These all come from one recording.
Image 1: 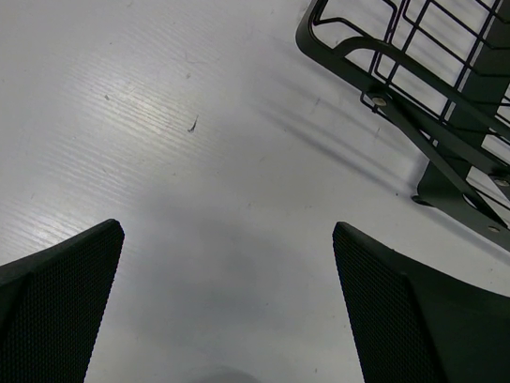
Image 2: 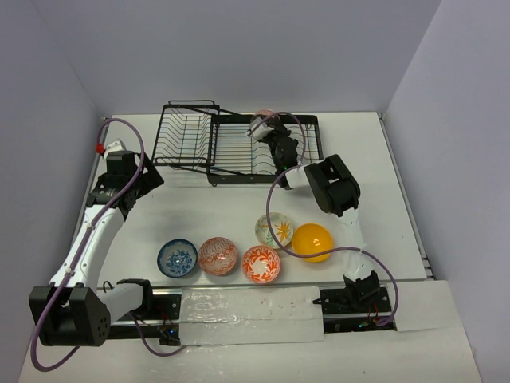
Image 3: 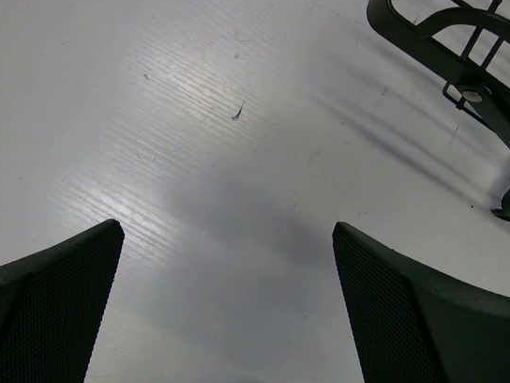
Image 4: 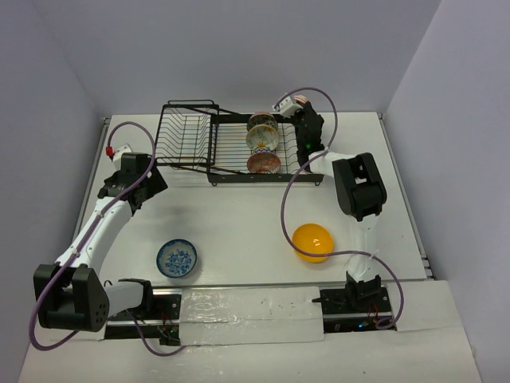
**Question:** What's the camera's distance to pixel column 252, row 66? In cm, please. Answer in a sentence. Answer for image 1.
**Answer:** The scene depth at pixel column 252, row 66 is 30.3 cm.

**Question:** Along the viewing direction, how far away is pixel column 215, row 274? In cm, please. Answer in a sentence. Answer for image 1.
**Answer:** Pixel column 215, row 274 appears at a camera distance of 30.7 cm.

